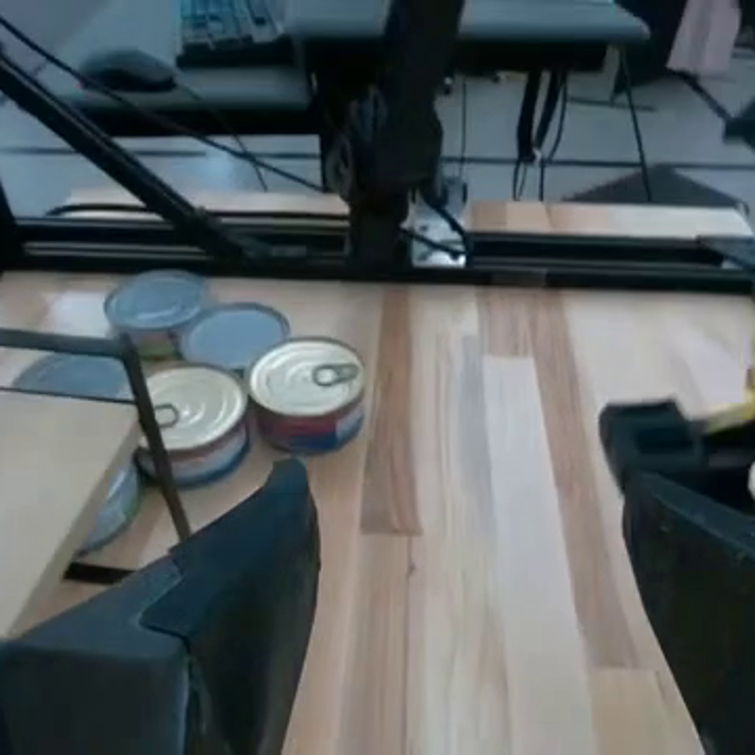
forward gap from fingertips along the gripper's pointing direction to the can at column 307, row 378 (mm): 357
end effector lateral offset to the can at column 307, row 378 (mm): left by 89
